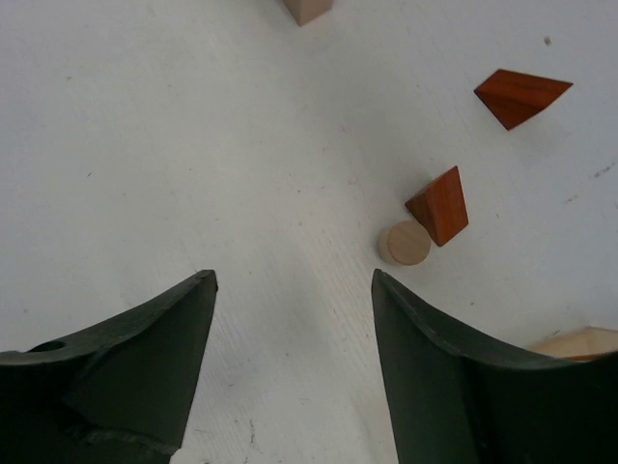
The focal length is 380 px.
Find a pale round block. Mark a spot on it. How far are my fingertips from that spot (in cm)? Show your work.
Where the fingertips would meet: at (293, 279), depth ≈ 14.9 cm
Pale round block: at (404, 244), depth ≈ 24.8 cm
Ahead = object depth - fingertip depth = 24.8 - 14.9 = 9.9 cm
Right of the fingertips ≈ 6.8 cm
Down from the fingertips ≈ -1.2 cm
Total distance = √(ahead² + right² + down²) = √(9.9² + 6.8² + (-1.2)²) = 12.1 cm
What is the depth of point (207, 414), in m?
0.259
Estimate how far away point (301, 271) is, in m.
0.272
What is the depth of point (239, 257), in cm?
27.0
